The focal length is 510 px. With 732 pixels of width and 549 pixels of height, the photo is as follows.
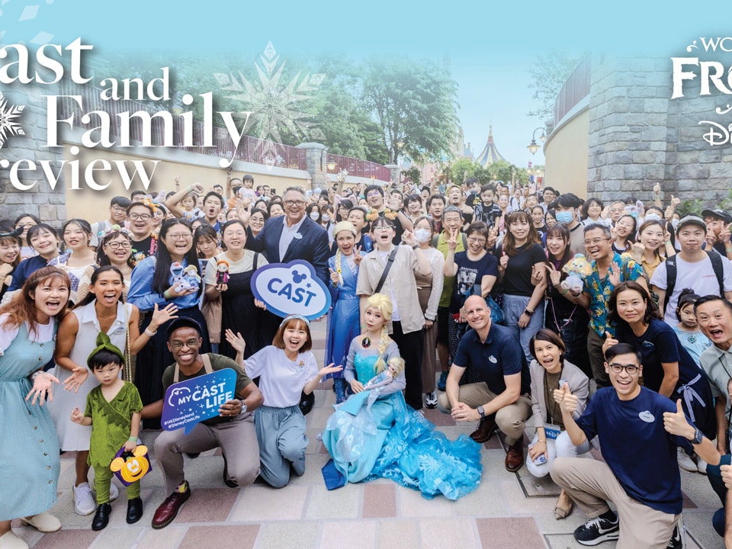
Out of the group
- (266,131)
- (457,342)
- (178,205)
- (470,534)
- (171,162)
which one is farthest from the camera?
(266,131)

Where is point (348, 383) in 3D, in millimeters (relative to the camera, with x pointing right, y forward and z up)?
(-131, 4106, -868)

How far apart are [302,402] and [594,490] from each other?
102 inches

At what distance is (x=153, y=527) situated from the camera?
310 centimetres

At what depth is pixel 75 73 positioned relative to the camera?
1034cm

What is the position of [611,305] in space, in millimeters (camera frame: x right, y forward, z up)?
(1655, 3345, -208)

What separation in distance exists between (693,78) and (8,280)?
10681 millimetres

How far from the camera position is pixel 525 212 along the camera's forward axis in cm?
449

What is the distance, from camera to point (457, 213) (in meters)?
4.75

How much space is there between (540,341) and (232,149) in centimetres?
1678

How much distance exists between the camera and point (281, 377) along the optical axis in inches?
145

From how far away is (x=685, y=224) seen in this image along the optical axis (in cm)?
367

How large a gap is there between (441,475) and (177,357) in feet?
6.12

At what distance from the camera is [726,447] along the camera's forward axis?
3184mm

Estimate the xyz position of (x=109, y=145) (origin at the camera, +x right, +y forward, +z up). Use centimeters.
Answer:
(-540, 1117, 273)

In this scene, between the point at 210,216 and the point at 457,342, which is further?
the point at 210,216

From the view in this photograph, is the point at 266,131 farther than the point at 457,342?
Yes

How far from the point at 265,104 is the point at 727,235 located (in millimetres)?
24105

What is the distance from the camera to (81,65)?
10.2 meters

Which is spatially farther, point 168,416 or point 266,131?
point 266,131

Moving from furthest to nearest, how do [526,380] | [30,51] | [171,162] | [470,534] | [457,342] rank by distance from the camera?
[171,162] → [30,51] → [457,342] → [526,380] → [470,534]

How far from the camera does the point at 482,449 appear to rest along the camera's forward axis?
153 inches

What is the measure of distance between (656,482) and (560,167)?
48.6 ft
